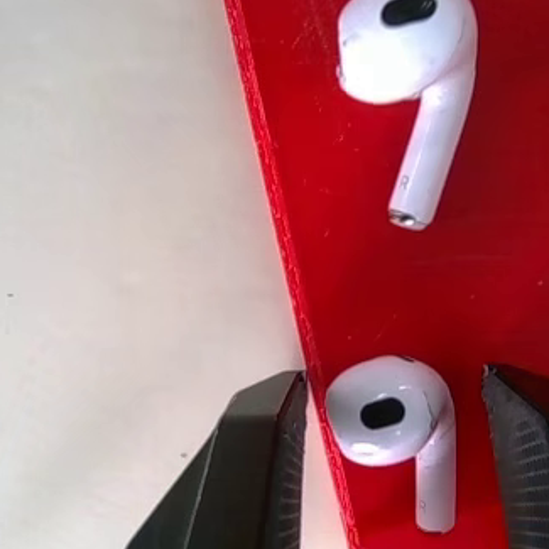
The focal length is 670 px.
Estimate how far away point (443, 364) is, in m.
0.103
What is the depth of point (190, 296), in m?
0.105
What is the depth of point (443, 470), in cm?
10.2
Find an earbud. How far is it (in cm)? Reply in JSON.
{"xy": [409, 29], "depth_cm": 7.8}
